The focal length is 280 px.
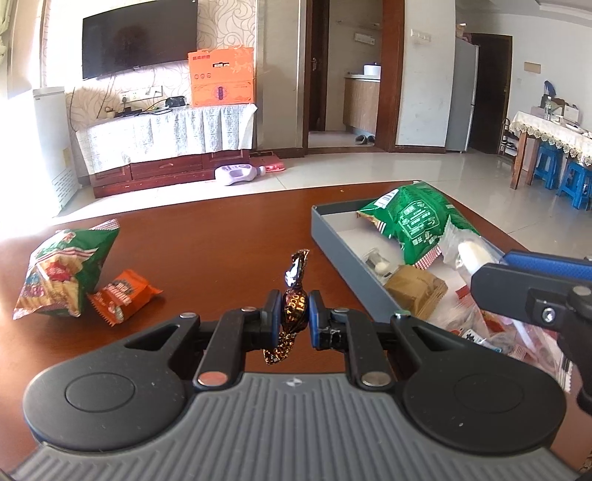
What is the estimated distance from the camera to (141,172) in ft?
5.391

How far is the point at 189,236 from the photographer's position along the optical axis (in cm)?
34.8

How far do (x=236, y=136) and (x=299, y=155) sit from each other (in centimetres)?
78.7

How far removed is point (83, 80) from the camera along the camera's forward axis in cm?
136.6

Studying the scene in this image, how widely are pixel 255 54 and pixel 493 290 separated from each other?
2249 millimetres

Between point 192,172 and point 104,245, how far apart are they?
1.674 metres

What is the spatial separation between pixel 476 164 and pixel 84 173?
4.040 metres

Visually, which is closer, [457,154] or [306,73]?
[306,73]

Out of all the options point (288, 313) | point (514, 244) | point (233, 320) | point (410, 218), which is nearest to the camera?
point (233, 320)

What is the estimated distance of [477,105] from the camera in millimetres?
3551

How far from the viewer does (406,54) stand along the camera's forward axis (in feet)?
7.274

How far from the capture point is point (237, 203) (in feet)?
1.431

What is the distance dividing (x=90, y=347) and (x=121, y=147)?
1.747 meters

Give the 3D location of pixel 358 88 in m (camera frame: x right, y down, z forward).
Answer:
(0.815, -1.850, 3.166)

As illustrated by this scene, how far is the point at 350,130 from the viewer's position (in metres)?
3.690

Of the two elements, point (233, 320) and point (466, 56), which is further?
point (466, 56)

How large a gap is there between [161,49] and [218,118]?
0.786m

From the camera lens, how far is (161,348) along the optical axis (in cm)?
7.0

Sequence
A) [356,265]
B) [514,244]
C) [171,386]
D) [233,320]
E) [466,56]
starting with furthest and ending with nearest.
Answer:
[466,56]
[514,244]
[356,265]
[233,320]
[171,386]

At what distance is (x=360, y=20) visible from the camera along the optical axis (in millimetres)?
2948

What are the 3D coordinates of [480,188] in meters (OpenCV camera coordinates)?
(1.610, -0.372, 1.988)

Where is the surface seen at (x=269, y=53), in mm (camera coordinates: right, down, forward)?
(-207, -1413, 1848)
